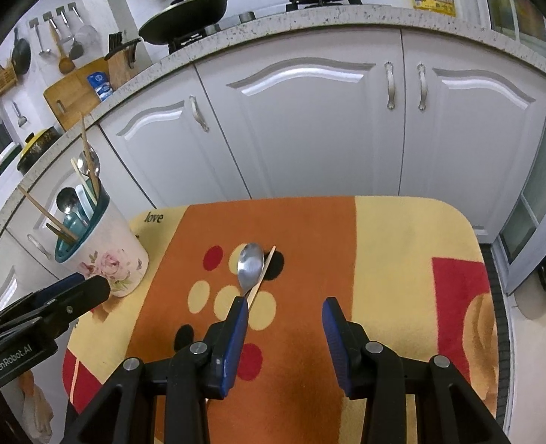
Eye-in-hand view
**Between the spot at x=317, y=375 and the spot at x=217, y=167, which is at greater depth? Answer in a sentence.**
My answer is the spot at x=217, y=167.

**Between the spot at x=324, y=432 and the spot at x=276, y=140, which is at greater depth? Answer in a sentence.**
My answer is the spot at x=276, y=140.

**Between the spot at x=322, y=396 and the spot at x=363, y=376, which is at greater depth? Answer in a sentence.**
My answer is the spot at x=322, y=396.

